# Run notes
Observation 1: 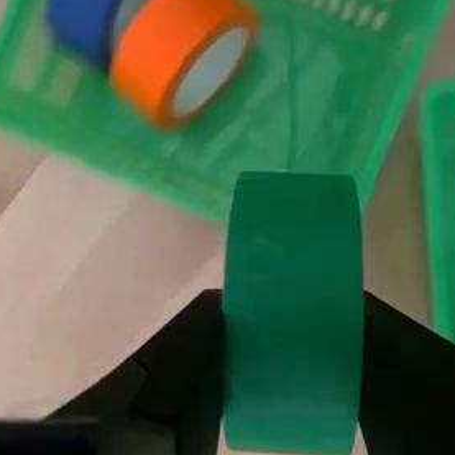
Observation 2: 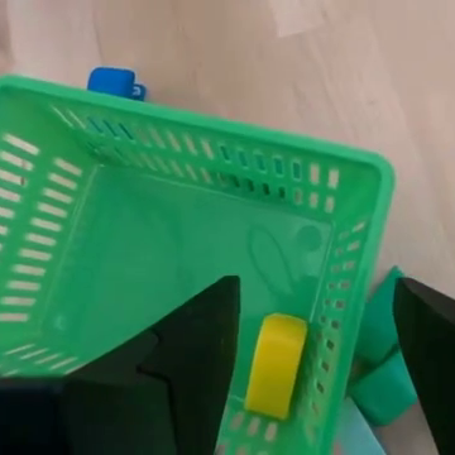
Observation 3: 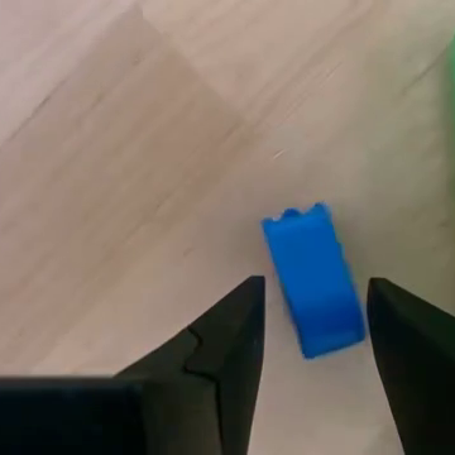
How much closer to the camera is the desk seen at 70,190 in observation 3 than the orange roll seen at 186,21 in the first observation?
7.9cm
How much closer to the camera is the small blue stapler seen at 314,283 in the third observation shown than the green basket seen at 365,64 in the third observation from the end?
13.4cm
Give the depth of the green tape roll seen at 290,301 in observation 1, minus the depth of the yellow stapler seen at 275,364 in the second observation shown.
-5.8cm
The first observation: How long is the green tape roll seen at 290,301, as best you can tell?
5.5cm
